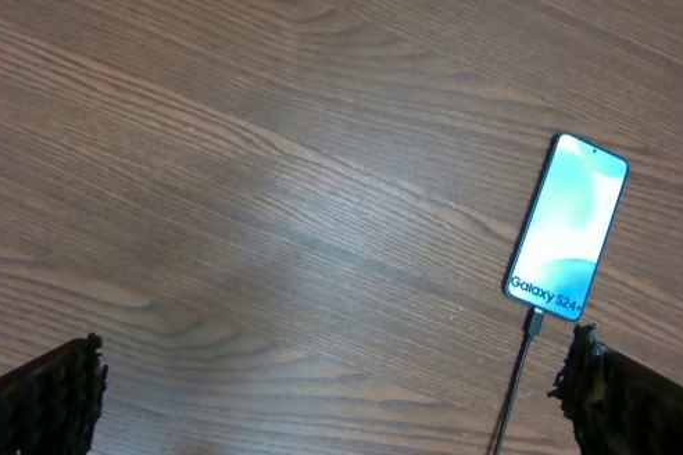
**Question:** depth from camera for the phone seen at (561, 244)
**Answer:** Estimated at 39.7 cm.

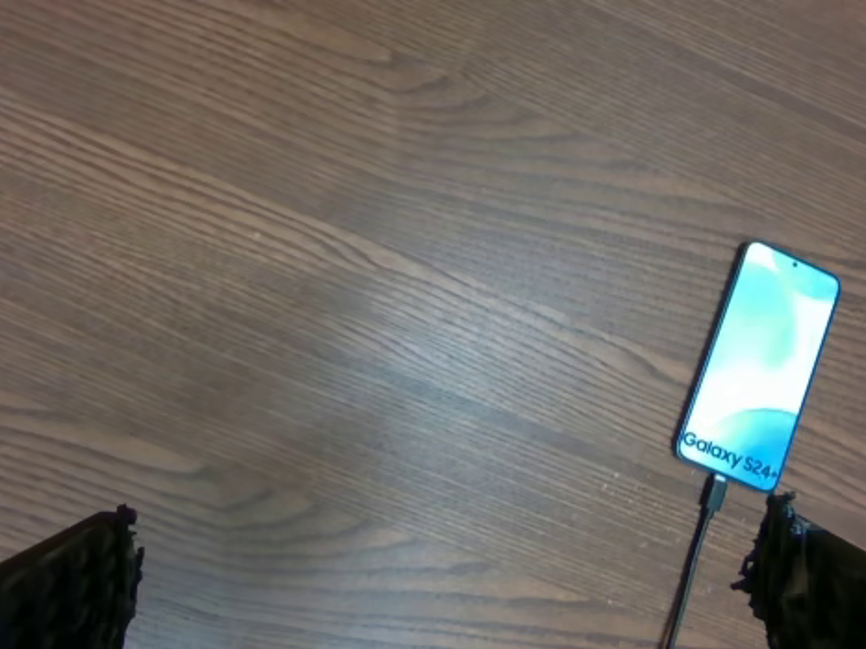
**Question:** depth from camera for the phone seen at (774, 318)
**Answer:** Estimated at 40.2 cm.

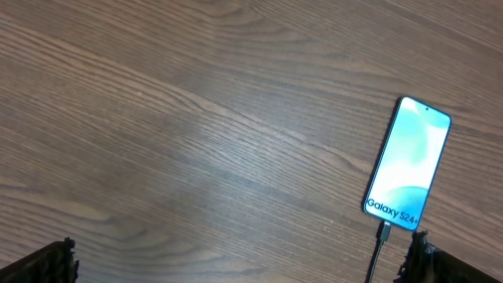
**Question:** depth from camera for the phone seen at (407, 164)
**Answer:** Estimated at 39.9 cm.

